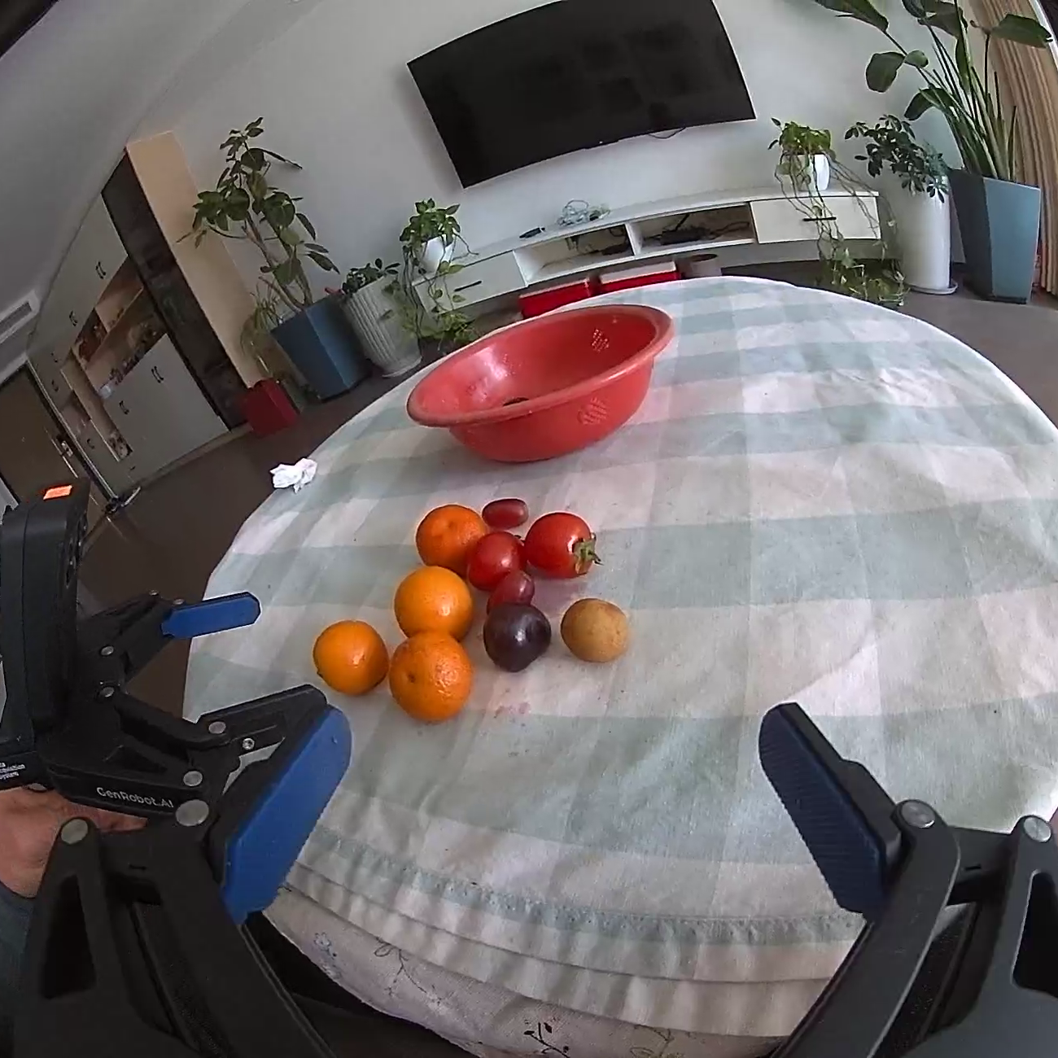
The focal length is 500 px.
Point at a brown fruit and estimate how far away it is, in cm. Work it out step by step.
Location: (593, 626)
Endpoints: (561, 630), (628, 630)
Size in pixels = 628 − 561 = 67 px
Physical size ≈ 2.7 cm
Distance from the camera = focal length × physical size / size in pixels = 500 × 2.7 / 67 = 20.1 cm
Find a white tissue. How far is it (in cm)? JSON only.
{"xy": [286, 475], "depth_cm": 43.9}
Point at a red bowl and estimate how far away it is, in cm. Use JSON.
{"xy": [553, 358], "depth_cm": 40.6}
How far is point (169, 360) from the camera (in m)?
2.559
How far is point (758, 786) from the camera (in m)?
0.145
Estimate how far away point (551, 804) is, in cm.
16.3
